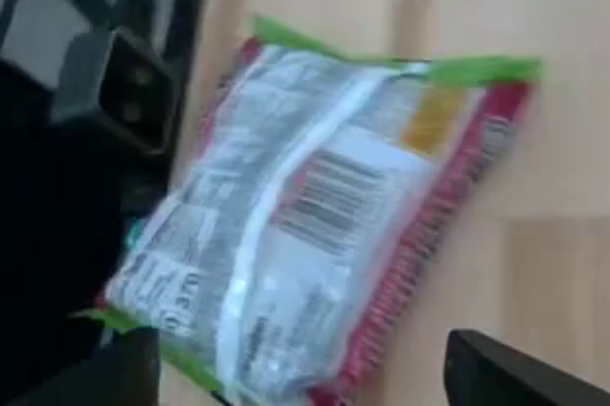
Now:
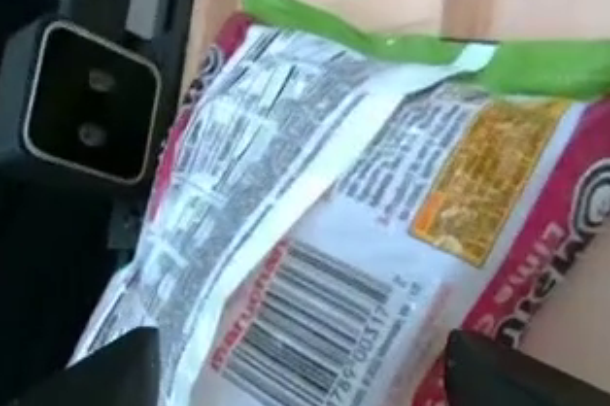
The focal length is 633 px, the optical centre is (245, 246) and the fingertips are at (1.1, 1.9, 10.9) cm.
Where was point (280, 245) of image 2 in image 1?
[314, 153]
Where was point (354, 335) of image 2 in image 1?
[363, 198]
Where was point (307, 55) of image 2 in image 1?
[312, 61]
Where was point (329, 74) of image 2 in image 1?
[329, 71]
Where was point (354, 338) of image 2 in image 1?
[364, 200]
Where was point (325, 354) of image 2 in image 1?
[345, 210]
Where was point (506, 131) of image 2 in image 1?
[443, 97]
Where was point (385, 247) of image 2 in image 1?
[381, 150]
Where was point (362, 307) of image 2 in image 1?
[367, 183]
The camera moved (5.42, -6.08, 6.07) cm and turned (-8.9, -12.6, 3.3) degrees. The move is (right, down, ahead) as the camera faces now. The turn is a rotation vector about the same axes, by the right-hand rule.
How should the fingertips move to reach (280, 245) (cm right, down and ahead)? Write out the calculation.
In image 1: (314, 153)
Lens distortion: small
With the camera's turn undone = (314, 153) rotated by (8.9, 12.6, -3.3) degrees = (457, 33)
Shift in y = 33 - 245 = -212 px
Pixels from centre = 33 - 246 = -213 px
Depth = (focal length × move down - pixels from centre × move ahead) / shift = (633 × (-6.08) - (-213) × 6.07) / (-212) = (-3848.64 - (-1292.91)) / (-212) = -2555.73 / (-212) = 12.1 cm
Right of the camera = (x - centre x) × depth / focal length = (280 - 245) × 12.1 / 633 = 0.7 cm
Down from the camera = (y - centre y) × depth / focal length = (245 - 246) × 12.1 / 633 = 0.0 cm
Offset = (right, down, depth) - fingertips = (0.7, 0.0, 12.1) - (1.1, 1.9, 10.9) = (-0.4, -1.9, 1.2) cm
If I closed now, would that point be between the fingertips? no
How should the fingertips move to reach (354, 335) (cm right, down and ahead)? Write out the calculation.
In image 1: (363, 198)
Lens distortion: small
With the camera's turn undone = (363, 198) rotated by (8.9, 12.6, -3.3) degrees = (515, 78)
Shift in y = 78 - 335 = -257 px
Pixels from centre = 78 - 246 = -168 px
Depth = (focal length × move down - pixels from centre × move ahead) / shift = (633 × (-6.08) - (-168) × 6.07) / (-257) = (-3848.64 - (-1019.76)) / (-257) = -2828.88 / (-257) = 11.0 cm
Right of the camera = (x - centre x) × depth / focal length = (354 - 245) × 11.0 / 633 = 1.9 cm
Down from the camera = (y - centre y) × depth / focal length = (335 - 246) × 11.0 / 633 = 1.5 cm
Offset = (right, down, depth) - fingertips = (1.9, 1.5, 11.0) - (1.1, 1.9, 10.9) = (0.8, -0.4, 0.1) cm
If I closed now, would that point be between the fingertips? yes
